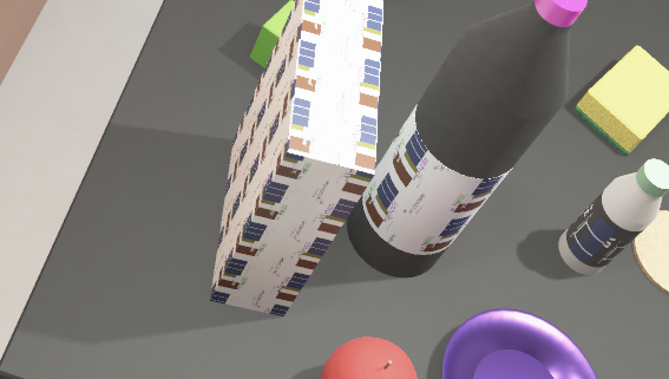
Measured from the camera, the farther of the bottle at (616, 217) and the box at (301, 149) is the bottle.
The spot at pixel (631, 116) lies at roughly 1108 mm from the camera.
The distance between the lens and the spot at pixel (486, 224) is 1013 mm.
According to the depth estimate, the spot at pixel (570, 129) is 1117 mm from the camera.
